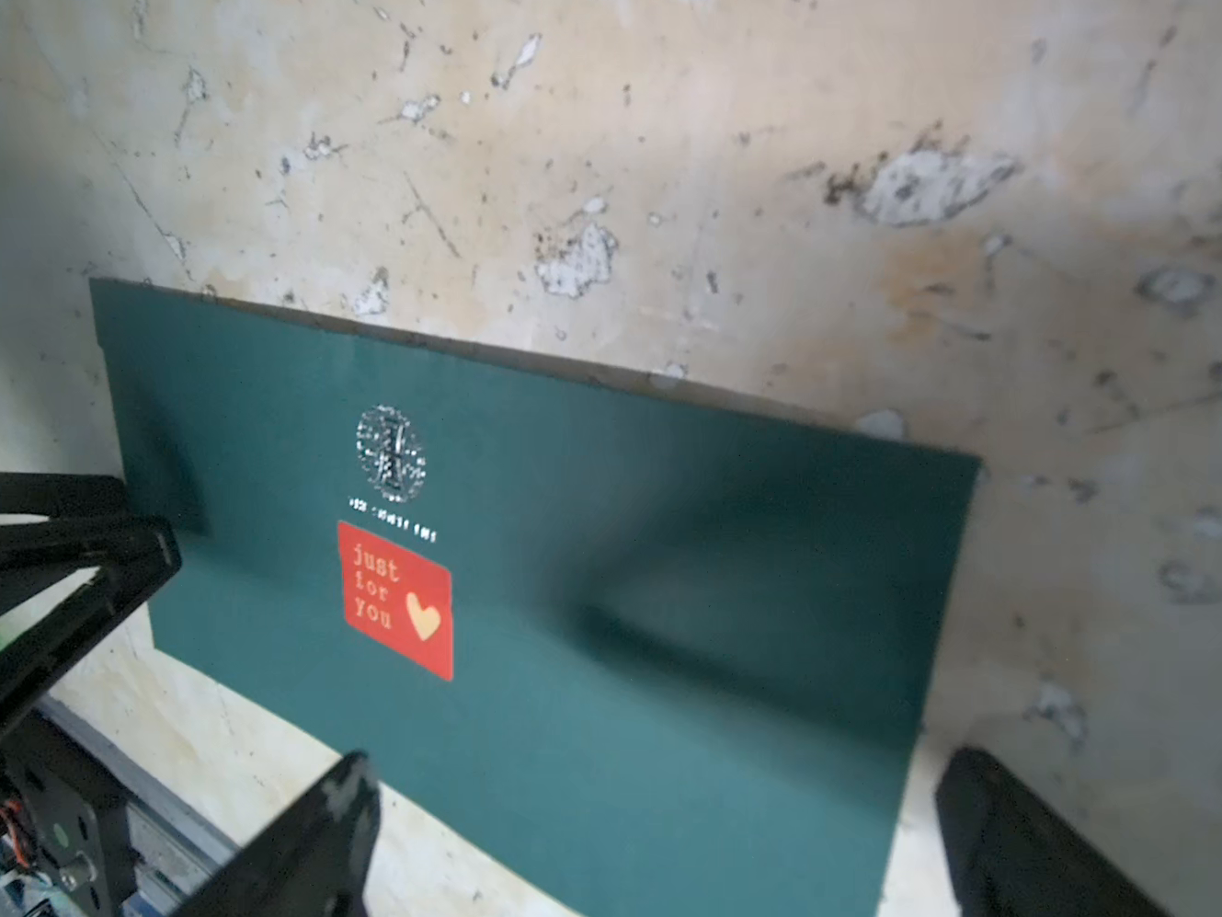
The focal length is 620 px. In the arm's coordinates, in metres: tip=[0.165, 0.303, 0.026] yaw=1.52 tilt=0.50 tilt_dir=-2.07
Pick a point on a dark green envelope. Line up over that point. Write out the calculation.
Dark green envelope: at (696, 565)
Spot straight below the gripper: (691, 709)
Offset right in the picture ~ 0.001 m
Offset up in the picture ~ 0.026 m
Picture right, in the arm's axes = (cos(yaw), sin(yaw)) = (cos(1.52), sin(1.52)) = (0.051, 0.999)
Picture up, in the arm's axes = (-sin(yaw), cos(yaw)) = (-0.999, 0.051)
Move = offset right * picture right + offset up * picture up = 0.001 * (0.051, 0.999) + 0.026 * (-0.999, 0.051) = (-0.026, 0.002) m
Goal = tip + move = (0.165, 0.303) + (-0.026, 0.002) = (0.139, 0.305) m
Length of the move = sqrt((-0.026)**2 + 0.002**2) = 0.026 m
Lined up already (within 0.02 m)? 0.026 >= 0.02, so no
